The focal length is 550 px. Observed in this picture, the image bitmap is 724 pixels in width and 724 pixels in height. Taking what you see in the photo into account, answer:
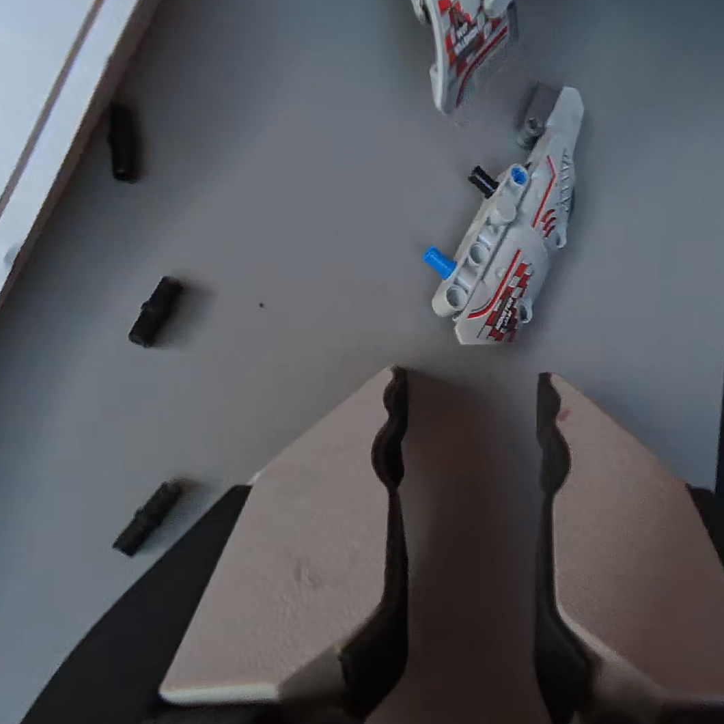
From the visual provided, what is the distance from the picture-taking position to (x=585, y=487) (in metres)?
0.085

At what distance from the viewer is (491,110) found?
194 millimetres

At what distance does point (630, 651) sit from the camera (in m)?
0.058

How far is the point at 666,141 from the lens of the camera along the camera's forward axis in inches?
9.15

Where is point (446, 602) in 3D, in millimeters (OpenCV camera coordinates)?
(25, 69, 146)

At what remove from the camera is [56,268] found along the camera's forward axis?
13.3 centimetres

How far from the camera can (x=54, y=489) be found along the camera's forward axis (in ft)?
0.403

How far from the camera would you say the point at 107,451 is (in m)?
0.128

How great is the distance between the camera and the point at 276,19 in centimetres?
16.8

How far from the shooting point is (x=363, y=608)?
2.78 inches
